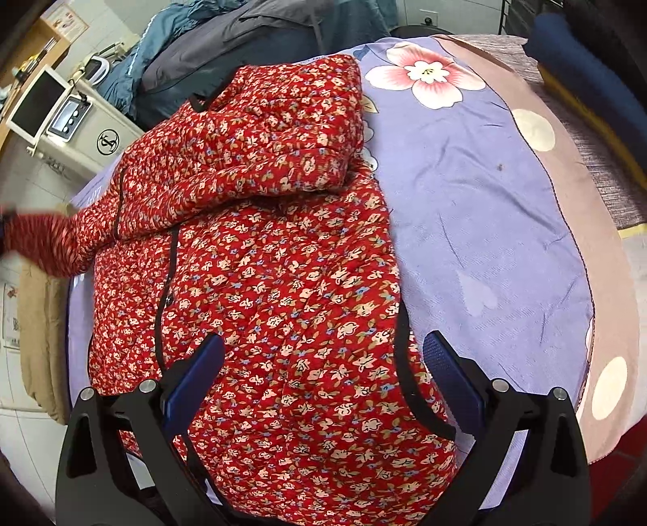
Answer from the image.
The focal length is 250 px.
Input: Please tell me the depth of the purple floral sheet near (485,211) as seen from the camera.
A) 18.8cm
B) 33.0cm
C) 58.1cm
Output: A)
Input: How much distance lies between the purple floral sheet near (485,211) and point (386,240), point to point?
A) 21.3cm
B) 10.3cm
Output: B)
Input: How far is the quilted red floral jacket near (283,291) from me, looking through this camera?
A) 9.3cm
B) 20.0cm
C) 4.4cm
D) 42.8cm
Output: B)
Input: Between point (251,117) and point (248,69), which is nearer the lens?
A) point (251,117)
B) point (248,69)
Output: A)
